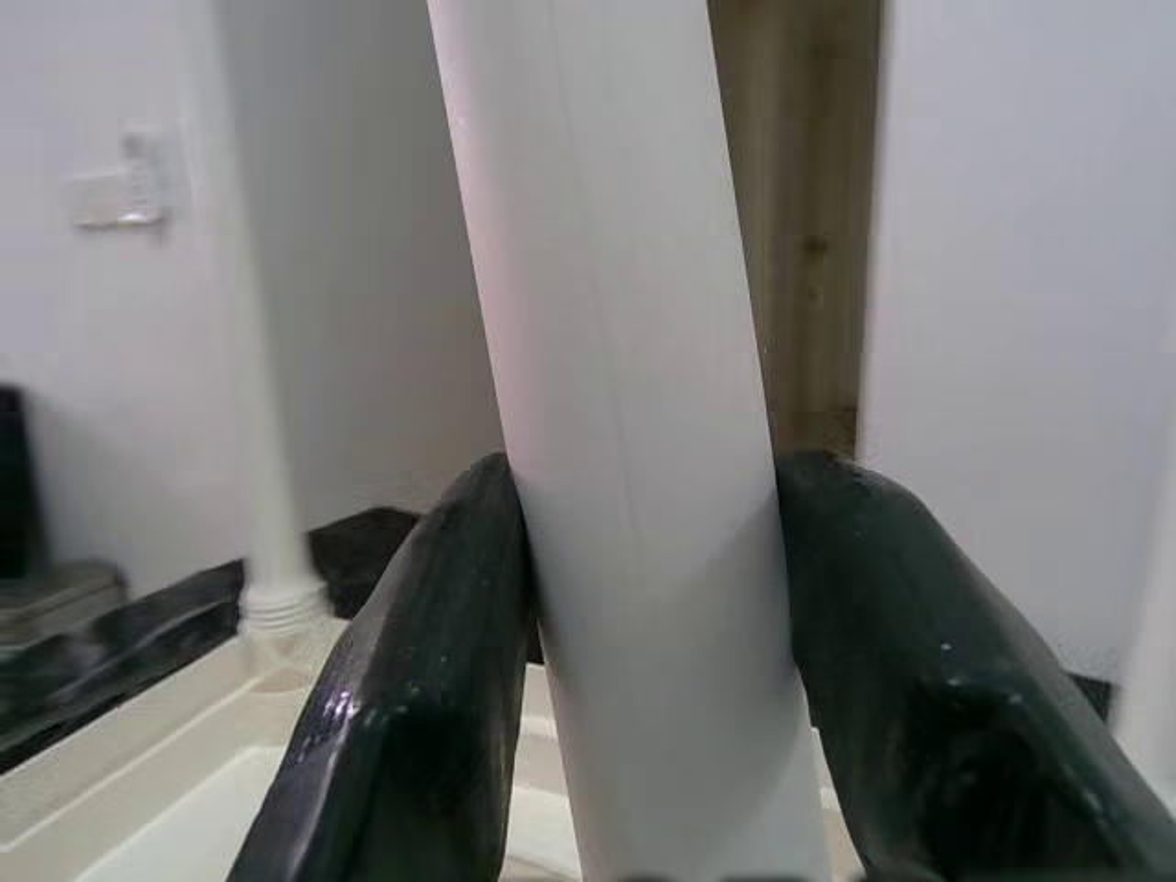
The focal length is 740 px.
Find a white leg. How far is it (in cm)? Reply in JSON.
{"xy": [585, 114], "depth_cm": 7.5}
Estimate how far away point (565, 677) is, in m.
0.087
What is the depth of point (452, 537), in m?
0.073
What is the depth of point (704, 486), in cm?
7.8
